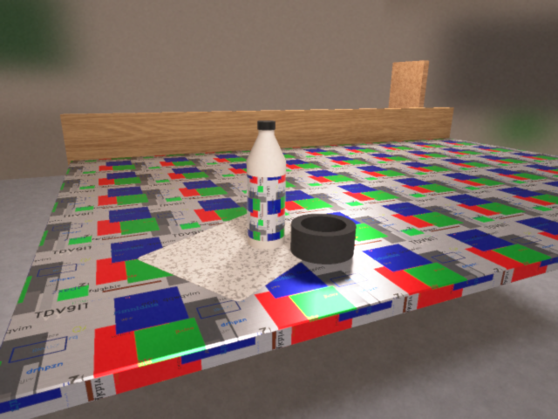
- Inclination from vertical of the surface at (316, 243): 0 deg
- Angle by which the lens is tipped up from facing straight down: 72 deg
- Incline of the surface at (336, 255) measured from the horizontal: 90 deg
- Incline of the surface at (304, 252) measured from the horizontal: 90 deg
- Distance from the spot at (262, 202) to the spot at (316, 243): 11 centimeters
